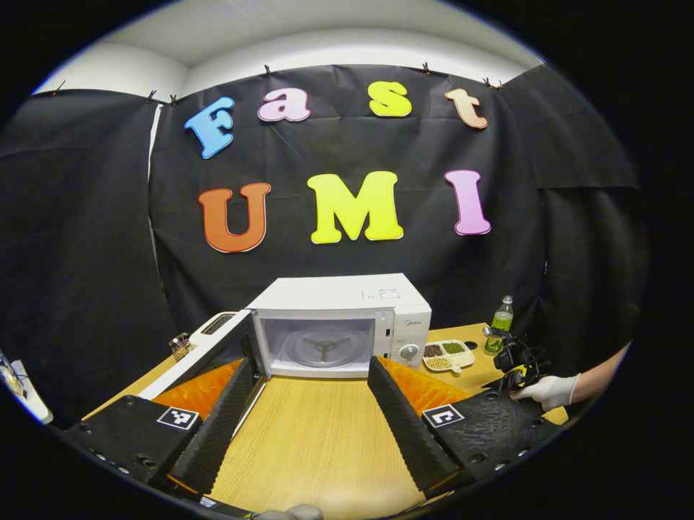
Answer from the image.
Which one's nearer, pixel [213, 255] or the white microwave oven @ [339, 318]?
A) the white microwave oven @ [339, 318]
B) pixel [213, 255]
A
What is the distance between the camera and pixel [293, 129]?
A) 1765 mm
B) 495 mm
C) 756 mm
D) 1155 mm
C
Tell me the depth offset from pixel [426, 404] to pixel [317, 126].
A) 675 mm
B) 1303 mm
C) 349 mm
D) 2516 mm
A
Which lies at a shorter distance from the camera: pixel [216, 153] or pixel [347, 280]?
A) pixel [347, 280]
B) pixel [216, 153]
A
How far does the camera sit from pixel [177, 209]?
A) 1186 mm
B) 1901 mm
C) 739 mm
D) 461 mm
C
